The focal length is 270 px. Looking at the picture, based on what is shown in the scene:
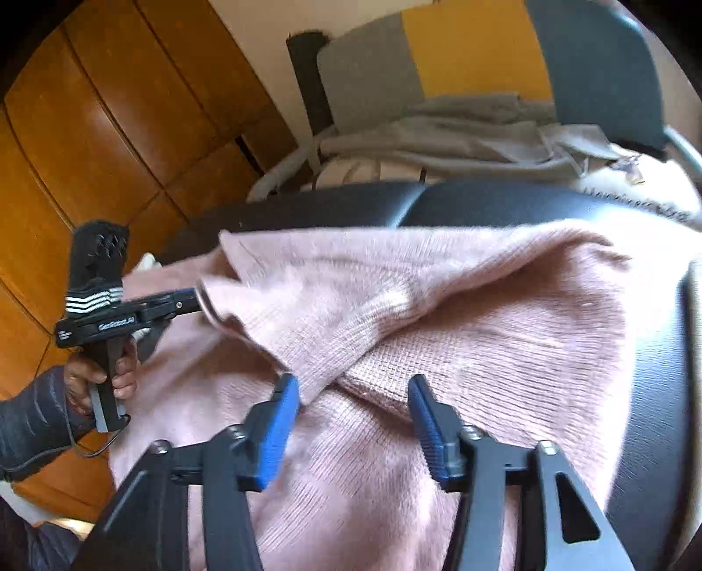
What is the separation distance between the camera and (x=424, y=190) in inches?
11.51

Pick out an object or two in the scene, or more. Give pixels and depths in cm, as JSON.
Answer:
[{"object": "grey garment", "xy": [461, 132], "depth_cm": 48.3}]

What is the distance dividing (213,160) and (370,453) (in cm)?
130.3

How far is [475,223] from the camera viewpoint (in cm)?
23.0

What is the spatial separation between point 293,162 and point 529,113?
72.8 centimetres

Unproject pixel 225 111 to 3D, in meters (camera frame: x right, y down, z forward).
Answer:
(-0.604, -0.912, 0.935)

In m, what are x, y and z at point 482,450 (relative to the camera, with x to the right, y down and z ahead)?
(0.039, 0.044, 0.064)

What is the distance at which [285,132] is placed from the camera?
125.0 cm

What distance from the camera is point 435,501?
0.095 m

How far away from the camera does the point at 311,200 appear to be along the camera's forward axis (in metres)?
0.381

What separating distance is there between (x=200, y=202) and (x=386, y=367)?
1.207 m

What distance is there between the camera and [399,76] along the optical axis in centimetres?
58.9

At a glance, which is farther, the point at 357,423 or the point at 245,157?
the point at 245,157

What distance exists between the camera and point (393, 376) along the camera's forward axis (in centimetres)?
15.0

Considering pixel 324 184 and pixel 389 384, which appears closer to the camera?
pixel 389 384

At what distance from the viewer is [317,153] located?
2.740 ft

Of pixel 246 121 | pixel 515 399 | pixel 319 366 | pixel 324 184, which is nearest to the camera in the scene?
pixel 515 399

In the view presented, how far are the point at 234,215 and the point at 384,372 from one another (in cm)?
50.2
